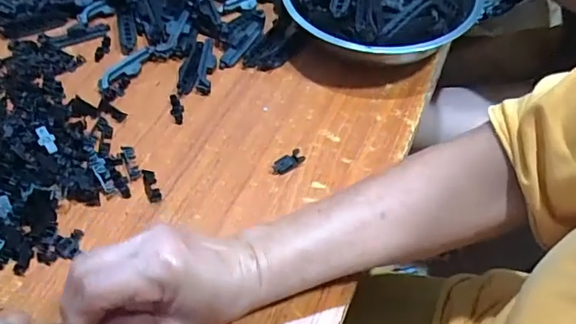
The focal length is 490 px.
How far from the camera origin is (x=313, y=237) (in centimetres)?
33.8

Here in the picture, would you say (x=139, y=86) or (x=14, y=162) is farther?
(x=139, y=86)

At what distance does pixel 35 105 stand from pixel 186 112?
0.15 metres

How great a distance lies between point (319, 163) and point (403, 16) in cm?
16.8

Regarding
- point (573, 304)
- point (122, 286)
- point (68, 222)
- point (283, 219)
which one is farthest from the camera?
point (68, 222)

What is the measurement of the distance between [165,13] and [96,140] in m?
0.19

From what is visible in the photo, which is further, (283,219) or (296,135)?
(296,135)

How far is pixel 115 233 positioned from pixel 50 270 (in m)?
0.06

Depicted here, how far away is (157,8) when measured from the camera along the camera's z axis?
57.4 cm

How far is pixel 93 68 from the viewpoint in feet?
1.78

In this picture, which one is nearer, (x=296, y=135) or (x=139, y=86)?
(x=296, y=135)

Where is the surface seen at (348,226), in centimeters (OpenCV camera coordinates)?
(4.1, 4.4, 33.9)

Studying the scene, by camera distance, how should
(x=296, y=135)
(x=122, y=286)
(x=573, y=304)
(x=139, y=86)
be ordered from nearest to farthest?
(x=573, y=304) < (x=122, y=286) < (x=296, y=135) < (x=139, y=86)

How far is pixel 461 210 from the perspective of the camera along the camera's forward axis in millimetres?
334

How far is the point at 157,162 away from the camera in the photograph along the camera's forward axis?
0.46m

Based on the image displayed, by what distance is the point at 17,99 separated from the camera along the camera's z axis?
0.51 metres

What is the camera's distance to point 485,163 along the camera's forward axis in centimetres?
33.1

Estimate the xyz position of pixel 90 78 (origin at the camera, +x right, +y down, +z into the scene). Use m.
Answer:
(-0.214, -0.090, 0.534)

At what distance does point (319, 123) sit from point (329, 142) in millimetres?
25

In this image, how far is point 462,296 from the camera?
449 millimetres

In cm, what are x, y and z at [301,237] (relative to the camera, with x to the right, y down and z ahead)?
(1.0, 5.2, 34.1)

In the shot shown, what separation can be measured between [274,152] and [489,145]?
0.20 meters

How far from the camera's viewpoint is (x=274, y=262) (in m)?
0.33
